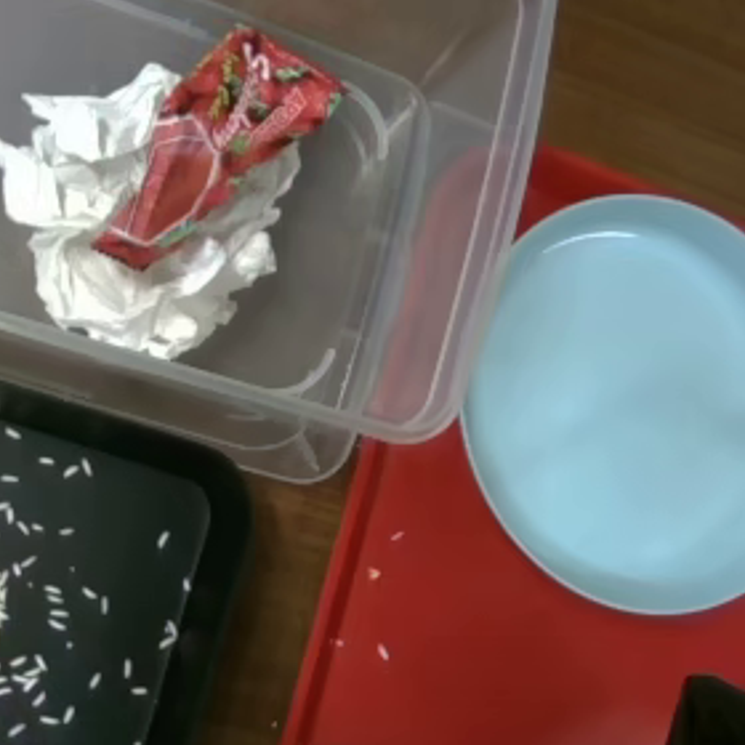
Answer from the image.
Input: Give me the width of the red wrapper, please. (Unit: millimeters) Digits only.
Output: 39
Input: How far does the camera sit from the plate? (Unit: millimeters) Digits only.
Output: 394
